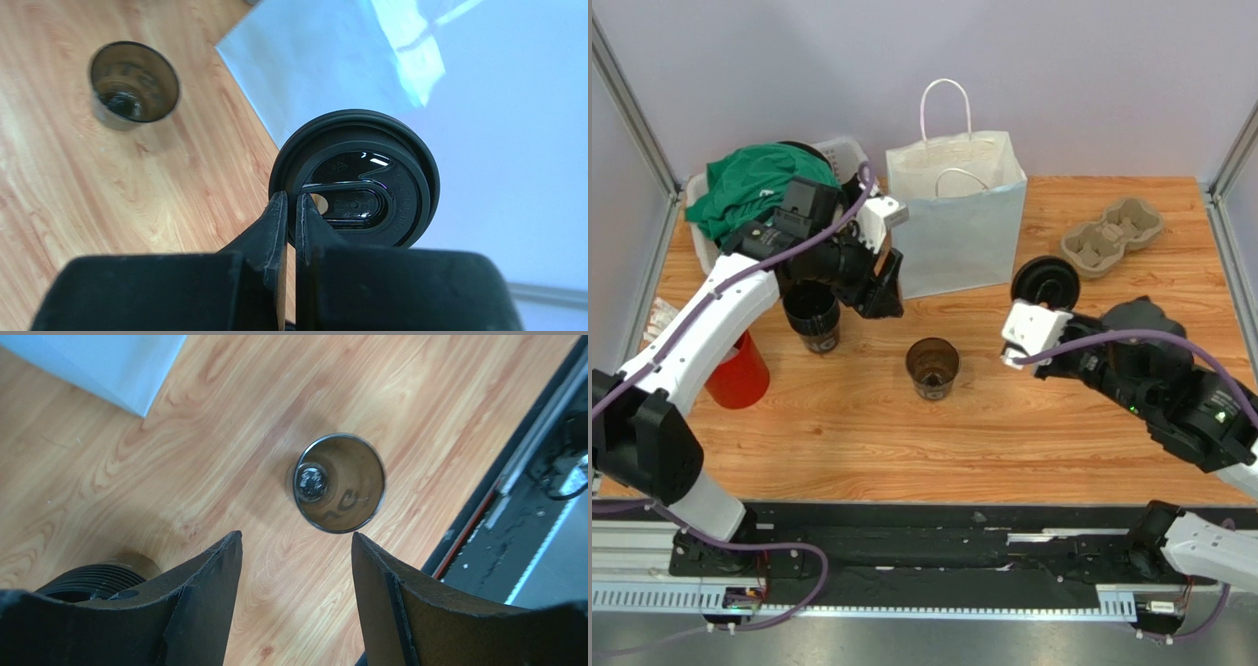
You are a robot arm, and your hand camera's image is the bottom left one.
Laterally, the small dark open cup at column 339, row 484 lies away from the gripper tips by 4.9 centimeters to the right.
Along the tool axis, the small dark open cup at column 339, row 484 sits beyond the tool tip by 16.2 centimeters.
